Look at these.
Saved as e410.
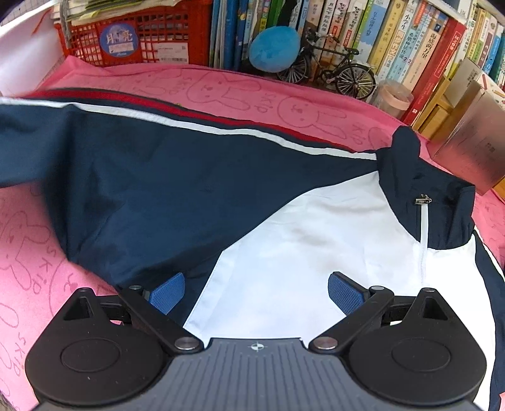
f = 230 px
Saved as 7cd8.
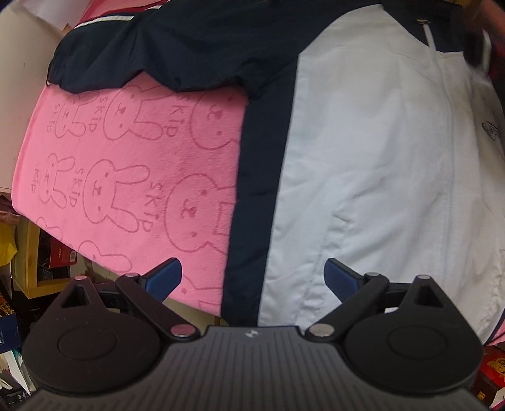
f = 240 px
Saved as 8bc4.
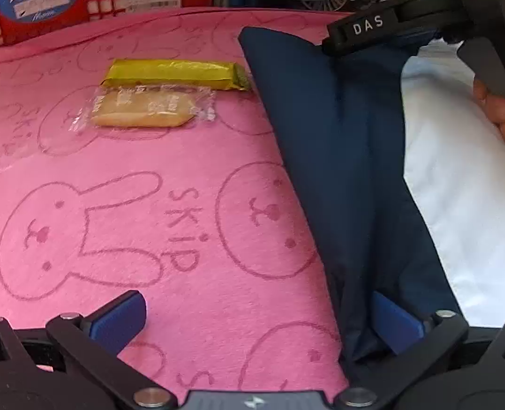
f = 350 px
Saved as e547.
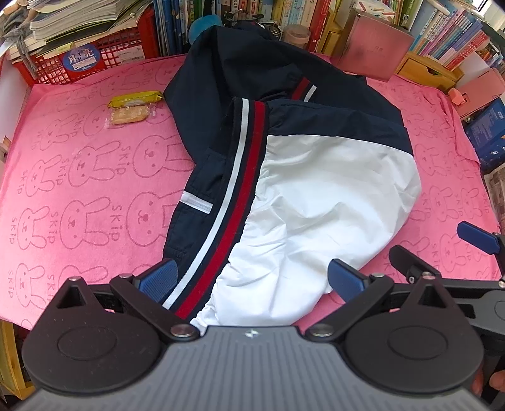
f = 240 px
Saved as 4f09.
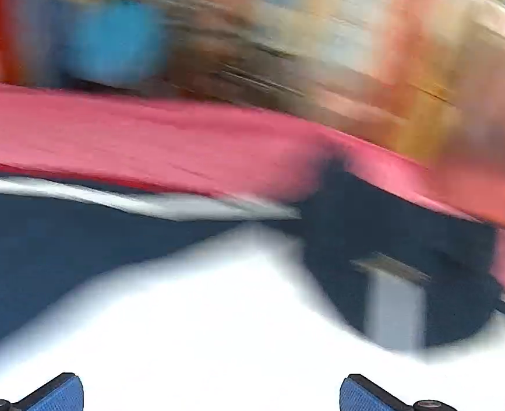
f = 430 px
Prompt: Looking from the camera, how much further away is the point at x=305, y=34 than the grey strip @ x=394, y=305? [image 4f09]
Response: 9.8 cm.

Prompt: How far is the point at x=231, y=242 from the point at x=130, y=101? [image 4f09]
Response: 19.4 cm.

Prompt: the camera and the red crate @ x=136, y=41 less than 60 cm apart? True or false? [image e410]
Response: True.

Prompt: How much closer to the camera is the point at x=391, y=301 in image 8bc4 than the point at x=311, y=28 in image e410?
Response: 13.8 cm.

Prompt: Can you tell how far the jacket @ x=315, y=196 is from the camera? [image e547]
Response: 31.5 cm.

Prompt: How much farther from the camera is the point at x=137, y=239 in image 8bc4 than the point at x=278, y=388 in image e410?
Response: 13.6 cm.

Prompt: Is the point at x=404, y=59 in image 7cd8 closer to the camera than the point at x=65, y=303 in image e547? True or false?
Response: False.

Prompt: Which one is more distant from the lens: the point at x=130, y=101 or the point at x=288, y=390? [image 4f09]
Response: The point at x=130, y=101.

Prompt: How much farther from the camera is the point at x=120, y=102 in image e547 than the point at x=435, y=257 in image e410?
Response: 13.1 cm.

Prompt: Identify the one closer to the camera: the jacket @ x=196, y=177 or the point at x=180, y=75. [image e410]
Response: The jacket @ x=196, y=177.

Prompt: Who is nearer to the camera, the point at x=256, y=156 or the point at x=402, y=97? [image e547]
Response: The point at x=256, y=156.

